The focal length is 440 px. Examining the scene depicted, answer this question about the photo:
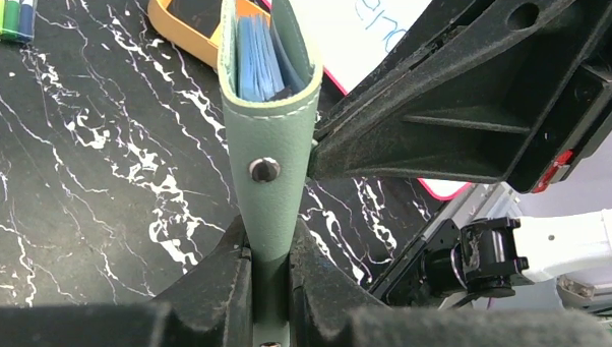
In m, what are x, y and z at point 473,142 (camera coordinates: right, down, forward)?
(0.064, -0.012, 0.174)

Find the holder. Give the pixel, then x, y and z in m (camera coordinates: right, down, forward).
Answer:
(270, 123), at (-0.007, -0.010, 0.085)

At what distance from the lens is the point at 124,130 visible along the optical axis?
45.2 centimetres

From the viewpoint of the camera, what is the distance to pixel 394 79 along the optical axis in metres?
0.146

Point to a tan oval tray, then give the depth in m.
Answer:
(165, 16), 0.489 m

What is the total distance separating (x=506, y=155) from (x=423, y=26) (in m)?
0.059

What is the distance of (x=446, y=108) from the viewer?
0.514 ft

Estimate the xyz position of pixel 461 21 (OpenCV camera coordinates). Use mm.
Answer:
(51, -50, 148)

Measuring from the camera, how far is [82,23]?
0.469 meters

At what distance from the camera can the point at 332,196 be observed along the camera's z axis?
0.582 m

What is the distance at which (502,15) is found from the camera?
137mm

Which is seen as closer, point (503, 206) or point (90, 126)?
point (90, 126)

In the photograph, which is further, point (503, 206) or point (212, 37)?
point (503, 206)

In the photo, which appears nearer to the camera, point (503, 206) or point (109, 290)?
point (109, 290)

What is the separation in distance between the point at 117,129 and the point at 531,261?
46.6cm

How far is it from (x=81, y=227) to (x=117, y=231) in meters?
0.032

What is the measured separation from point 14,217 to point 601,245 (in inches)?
22.07

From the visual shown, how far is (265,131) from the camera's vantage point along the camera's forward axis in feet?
0.283

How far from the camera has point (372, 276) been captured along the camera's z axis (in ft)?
1.876
